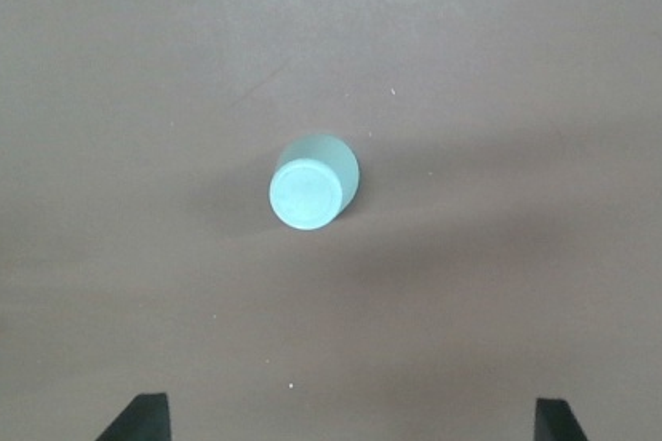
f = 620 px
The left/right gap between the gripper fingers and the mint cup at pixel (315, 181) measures 50 mm to the left.
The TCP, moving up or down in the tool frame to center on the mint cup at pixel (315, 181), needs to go 28 mm up.
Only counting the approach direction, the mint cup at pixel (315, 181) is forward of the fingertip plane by 318 mm.
